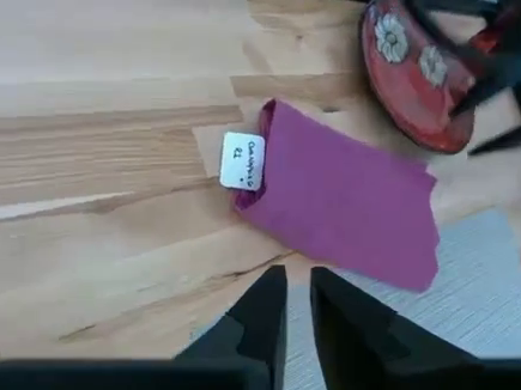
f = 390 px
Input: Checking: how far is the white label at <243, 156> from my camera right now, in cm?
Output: roughly 33.8 cm
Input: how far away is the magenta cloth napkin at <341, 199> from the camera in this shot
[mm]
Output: roughly 389 mm
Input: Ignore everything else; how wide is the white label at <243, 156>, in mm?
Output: roughly 37 mm
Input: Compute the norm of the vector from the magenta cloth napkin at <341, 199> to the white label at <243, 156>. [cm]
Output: roughly 11.3 cm
